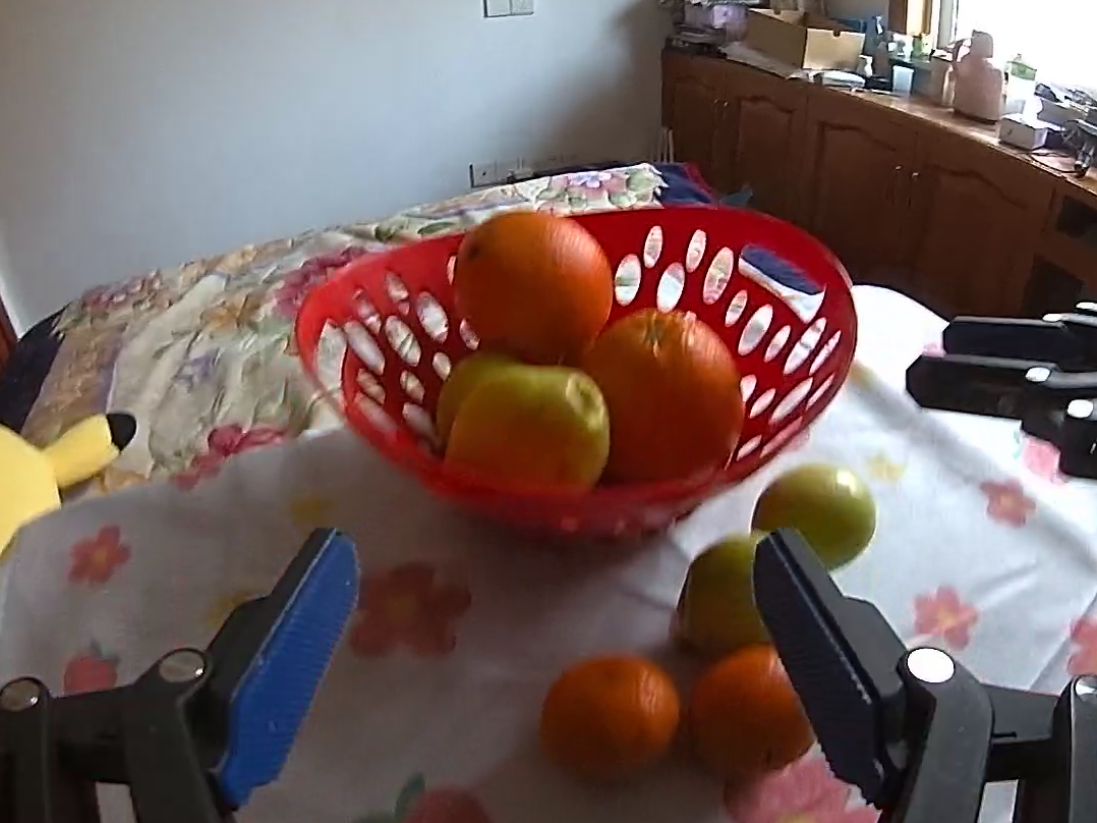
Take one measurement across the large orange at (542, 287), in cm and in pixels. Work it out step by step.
Physical span ≈ 7.8 cm
Opposite edges: (454, 287), (612, 287)
Apparent span = 612 - 454 = 158 px
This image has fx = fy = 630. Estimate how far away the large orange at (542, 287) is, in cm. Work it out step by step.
Distance = focal length * physical span / apparent span = 630 * 7.8 / 158 = 31.1 cm
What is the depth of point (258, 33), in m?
1.551
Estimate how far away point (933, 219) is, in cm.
128.5
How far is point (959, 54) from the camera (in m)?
1.235
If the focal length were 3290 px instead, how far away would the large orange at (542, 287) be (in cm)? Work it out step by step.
Distance = focal length * physical span / apparent span = 3290 * 7.8 / 158 = 162.4 cm
